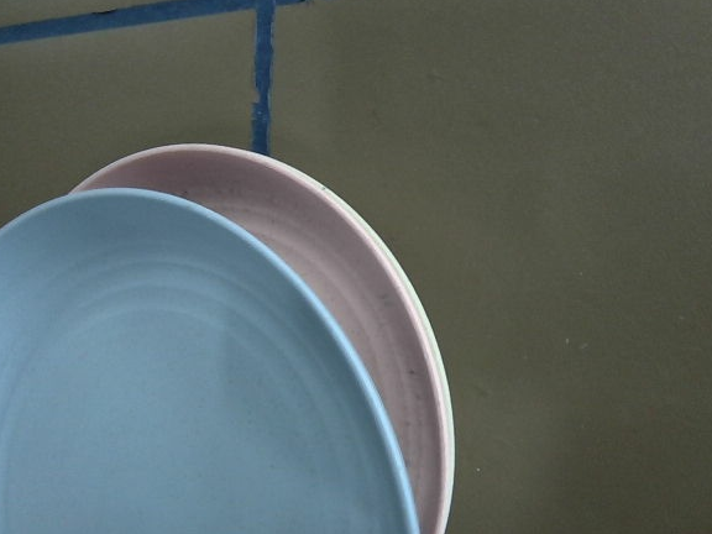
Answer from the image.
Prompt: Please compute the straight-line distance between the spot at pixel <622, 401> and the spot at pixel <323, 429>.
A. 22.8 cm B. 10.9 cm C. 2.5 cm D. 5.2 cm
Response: B. 10.9 cm

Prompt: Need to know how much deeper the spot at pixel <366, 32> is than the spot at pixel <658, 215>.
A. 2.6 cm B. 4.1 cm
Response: B. 4.1 cm

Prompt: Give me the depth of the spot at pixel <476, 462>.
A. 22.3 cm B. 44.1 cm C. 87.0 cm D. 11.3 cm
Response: A. 22.3 cm

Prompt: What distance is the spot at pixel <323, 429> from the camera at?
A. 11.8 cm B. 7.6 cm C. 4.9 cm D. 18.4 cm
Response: D. 18.4 cm

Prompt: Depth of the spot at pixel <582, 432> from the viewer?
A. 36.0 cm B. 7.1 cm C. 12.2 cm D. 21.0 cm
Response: D. 21.0 cm

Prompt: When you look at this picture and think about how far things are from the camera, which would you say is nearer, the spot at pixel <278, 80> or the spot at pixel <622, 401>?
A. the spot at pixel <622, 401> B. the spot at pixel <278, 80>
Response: A. the spot at pixel <622, 401>

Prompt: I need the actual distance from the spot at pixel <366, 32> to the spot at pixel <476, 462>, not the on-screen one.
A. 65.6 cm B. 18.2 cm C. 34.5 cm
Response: B. 18.2 cm

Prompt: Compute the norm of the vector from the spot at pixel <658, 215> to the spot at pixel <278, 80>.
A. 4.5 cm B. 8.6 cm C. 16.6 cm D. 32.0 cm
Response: C. 16.6 cm

